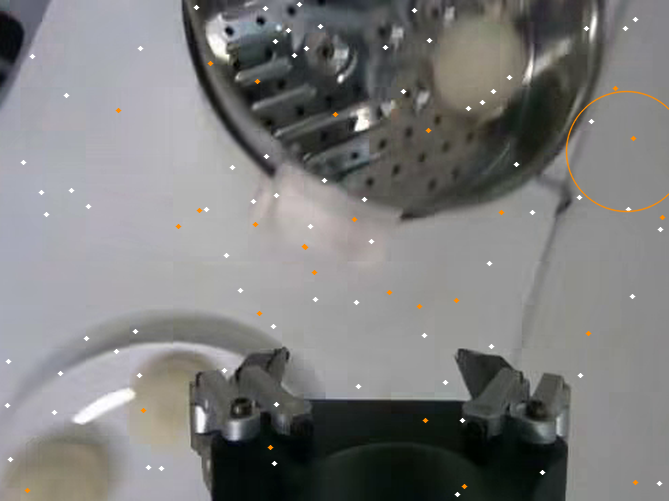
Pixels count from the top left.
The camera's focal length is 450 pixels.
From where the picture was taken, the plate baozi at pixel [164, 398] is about 16.5 in away.
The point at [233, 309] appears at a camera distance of 17.6 in.
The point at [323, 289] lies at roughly 18.4 in from the camera.
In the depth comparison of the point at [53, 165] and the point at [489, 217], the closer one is the point at [53, 165].
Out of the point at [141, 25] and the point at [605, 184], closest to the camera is the point at [141, 25].
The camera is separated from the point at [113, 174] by 16.9 in.
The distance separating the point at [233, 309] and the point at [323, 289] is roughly 3.7 in.
